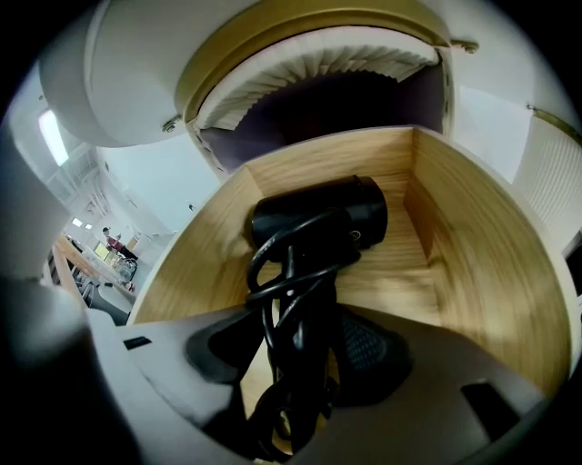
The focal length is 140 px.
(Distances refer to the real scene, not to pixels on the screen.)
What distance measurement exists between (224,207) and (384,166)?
0.613ft

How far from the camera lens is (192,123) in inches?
4.47

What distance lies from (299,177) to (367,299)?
6.29 inches

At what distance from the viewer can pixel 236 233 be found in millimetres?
148

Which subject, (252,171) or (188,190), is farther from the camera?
(188,190)

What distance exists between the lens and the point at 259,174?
0.572 ft

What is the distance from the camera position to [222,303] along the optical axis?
0.391 ft

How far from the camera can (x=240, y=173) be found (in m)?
0.157

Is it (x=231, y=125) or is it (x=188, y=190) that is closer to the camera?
(x=231, y=125)

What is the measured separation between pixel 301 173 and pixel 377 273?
14.5 cm

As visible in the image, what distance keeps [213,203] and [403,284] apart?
204mm

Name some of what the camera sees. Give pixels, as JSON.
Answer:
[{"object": "black hair dryer", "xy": [318, 219]}, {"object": "wooden drawer", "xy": [473, 273]}]

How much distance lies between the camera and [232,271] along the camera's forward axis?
0.137 meters

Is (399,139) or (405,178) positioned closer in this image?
(399,139)

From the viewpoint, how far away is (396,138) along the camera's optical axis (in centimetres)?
10.7

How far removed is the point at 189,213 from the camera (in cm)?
124.8

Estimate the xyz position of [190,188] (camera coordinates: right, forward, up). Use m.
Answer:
(-0.843, 0.936, 0.375)

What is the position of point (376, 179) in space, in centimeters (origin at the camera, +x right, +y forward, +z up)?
(10.4, 14.9, 6.8)
